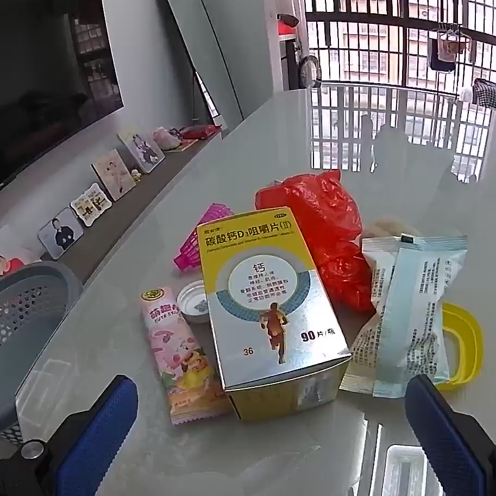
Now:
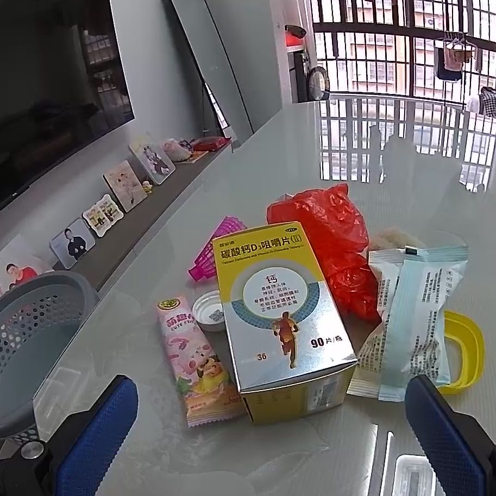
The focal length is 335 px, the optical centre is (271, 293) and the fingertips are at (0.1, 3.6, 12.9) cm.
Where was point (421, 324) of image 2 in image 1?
[419, 317]
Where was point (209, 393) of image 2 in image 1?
[194, 389]
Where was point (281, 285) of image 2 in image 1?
[269, 274]
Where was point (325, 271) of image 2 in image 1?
[316, 260]
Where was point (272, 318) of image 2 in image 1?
[260, 309]
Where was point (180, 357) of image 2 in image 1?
[163, 350]
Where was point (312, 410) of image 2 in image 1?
[303, 407]
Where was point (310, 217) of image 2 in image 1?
[301, 203]
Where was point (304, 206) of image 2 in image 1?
[294, 191]
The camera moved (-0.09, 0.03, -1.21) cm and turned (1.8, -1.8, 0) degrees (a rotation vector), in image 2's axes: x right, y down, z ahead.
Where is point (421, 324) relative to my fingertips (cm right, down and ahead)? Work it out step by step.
Match in image 1: (419, 317)
Lens distortion: too large to triangulate
Depth by eye ≈ 18.6 cm
Right of the camera ≈ 9.1 cm
Down from the camera ≈ 1.9 cm
Offset = (right, down, depth) - fingertips = (9.1, 1.9, 18.6) - (0.1, 3.6, 12.9) = (9.0, -1.7, 5.7) cm
Would closing now pinch that exact spot? no
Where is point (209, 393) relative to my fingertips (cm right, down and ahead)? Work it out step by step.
Match in image 1: (194, 389)
Lens distortion: small
Corrected for the turn = (194, 389) rotated by (-1.8, 1.8, 0) degrees = (204, 400)
Disparity in y = 400 - 393 = 7 px, too small to triangulate
Depth by eye ≈ 21.4 cm
Right of the camera ≈ -4.1 cm
Down from the camera ≈ 6.7 cm
Offset = (right, down, depth) - fingertips = (-4.1, 6.7, 21.4) - (0.1, 3.6, 12.9) = (-4.2, 3.1, 8.5) cm
Would closing now pinch that exact spot? no
